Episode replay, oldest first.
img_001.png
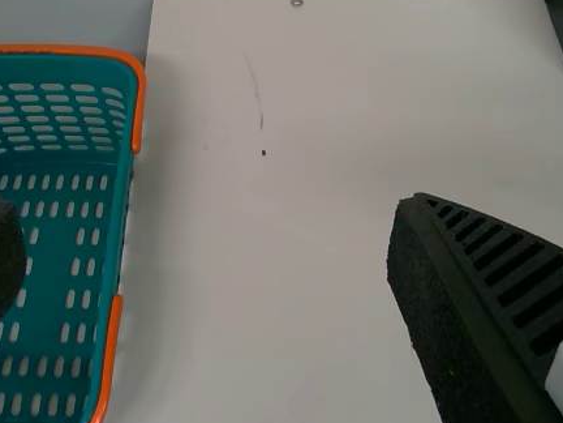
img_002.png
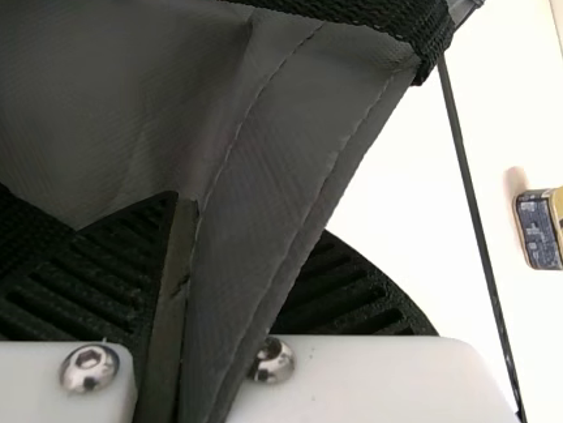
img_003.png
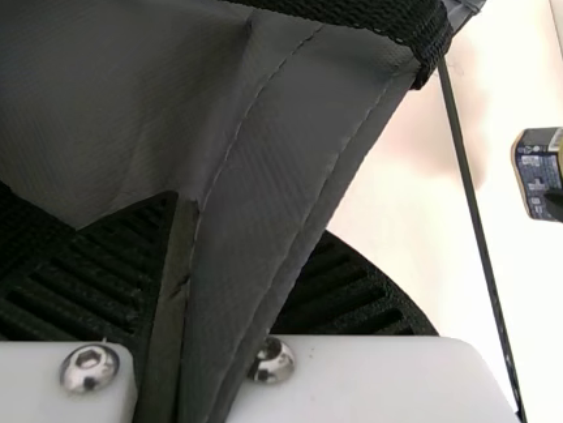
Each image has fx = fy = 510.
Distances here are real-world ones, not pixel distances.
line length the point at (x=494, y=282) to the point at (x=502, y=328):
50 mm
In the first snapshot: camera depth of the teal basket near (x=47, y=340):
508 mm
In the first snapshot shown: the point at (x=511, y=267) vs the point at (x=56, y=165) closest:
the point at (x=511, y=267)
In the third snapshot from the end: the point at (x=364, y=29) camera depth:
580 mm
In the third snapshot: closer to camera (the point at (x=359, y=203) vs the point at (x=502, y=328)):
the point at (x=359, y=203)
